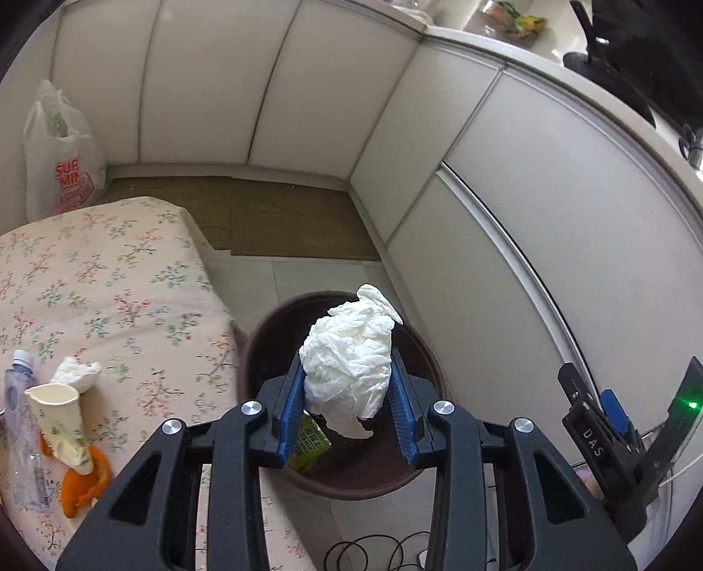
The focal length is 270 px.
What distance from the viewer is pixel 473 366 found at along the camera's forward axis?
0.527 m

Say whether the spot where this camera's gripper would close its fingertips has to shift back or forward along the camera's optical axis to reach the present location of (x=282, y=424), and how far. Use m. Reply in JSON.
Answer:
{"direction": "back", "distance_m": 0.057}

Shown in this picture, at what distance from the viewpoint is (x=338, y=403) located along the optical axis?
9.2cm

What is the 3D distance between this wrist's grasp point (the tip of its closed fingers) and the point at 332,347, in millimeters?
35

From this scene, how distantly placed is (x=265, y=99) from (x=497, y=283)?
81.4cm

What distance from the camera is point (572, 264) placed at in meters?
0.334

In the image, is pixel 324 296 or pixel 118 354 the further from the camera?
pixel 324 296

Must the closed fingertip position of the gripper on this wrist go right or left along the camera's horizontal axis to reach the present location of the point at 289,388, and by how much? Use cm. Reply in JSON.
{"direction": "left", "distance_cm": 2.0}

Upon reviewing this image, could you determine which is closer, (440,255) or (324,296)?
(324,296)

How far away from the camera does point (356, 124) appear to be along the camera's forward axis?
2.686 feet

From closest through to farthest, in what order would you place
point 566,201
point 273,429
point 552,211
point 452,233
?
point 273,429
point 566,201
point 552,211
point 452,233

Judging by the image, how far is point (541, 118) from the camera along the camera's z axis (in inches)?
13.26

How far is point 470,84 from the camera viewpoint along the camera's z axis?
1.533ft

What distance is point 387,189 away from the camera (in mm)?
800

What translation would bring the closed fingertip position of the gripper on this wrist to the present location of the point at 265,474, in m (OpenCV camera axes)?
(-0.082, 0.151, 0.089)

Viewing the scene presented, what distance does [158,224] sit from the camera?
345 millimetres

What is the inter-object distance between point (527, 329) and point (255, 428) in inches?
19.67

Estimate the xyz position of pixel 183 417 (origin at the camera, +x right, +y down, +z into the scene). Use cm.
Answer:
(-16.7, 13.0, 21.8)

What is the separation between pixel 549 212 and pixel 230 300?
0.703 metres

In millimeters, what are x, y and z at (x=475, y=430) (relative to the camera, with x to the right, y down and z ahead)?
(37, 40, 64)

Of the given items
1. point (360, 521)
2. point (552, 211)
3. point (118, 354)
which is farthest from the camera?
point (360, 521)

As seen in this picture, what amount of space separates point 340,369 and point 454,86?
75.1cm

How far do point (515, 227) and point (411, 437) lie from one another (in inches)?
19.82

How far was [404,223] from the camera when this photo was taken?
73.3 cm

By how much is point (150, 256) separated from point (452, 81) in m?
0.777

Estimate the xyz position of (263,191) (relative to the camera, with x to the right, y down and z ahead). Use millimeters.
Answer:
(-302, -361, 908)

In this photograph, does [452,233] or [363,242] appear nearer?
[452,233]
